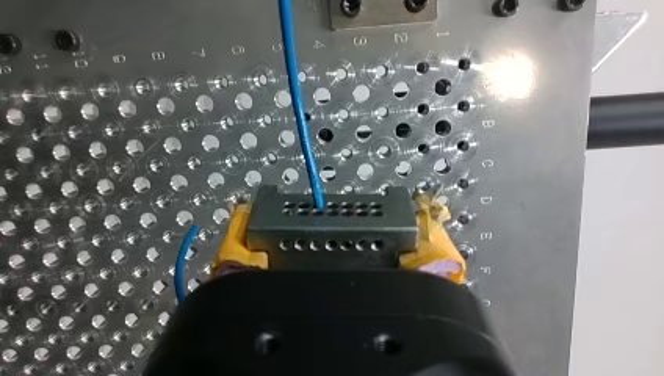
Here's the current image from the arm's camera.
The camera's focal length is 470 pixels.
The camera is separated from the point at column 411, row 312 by 0.081 m.
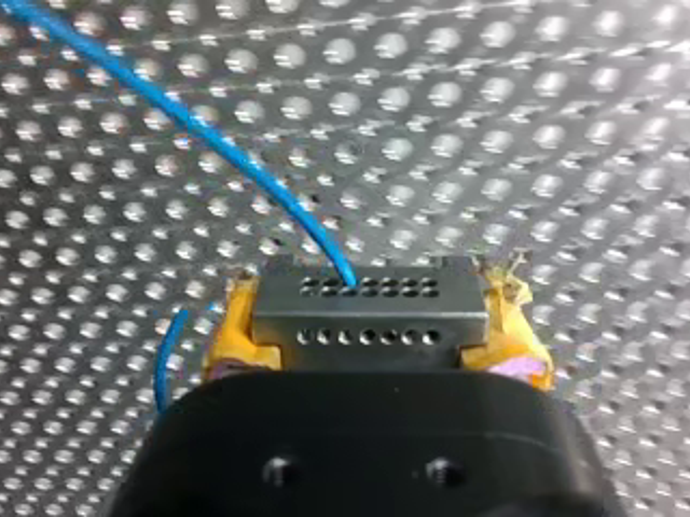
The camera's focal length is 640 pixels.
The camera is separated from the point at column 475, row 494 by 0.071 m.
